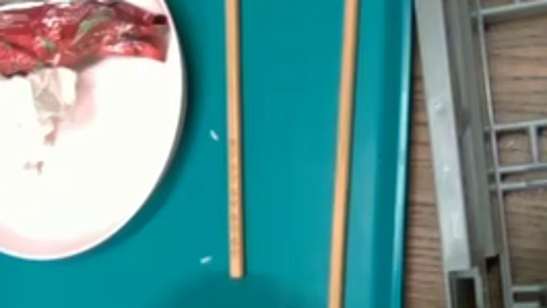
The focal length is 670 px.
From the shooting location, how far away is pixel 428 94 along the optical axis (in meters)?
0.222

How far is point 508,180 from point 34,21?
0.856ft

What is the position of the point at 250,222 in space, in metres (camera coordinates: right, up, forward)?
(-0.011, -0.036, 0.350)

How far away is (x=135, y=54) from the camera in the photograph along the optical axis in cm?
37.0

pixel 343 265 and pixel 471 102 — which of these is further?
pixel 343 265

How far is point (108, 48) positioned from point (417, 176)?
17.9 cm

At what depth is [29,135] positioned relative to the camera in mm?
376

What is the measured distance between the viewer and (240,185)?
13.83 inches

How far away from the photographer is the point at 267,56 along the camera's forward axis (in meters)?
0.352

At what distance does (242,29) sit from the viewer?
359mm

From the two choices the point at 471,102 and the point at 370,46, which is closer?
the point at 471,102

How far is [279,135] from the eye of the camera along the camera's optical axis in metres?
0.347

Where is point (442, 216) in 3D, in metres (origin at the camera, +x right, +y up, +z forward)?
(0.056, -0.020, 0.218)

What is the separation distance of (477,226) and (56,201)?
255 mm

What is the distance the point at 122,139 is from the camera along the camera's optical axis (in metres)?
0.380

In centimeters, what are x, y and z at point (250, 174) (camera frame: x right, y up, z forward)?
(-1.1, -1.1, 35.2)

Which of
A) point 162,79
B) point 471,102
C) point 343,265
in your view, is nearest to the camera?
point 471,102

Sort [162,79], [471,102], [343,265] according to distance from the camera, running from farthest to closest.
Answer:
[162,79], [343,265], [471,102]

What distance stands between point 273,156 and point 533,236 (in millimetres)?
133

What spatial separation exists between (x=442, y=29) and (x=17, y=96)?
244 mm

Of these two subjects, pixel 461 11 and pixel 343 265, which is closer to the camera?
pixel 461 11

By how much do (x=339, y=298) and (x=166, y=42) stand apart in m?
0.162

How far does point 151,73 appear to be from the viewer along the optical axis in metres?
0.373
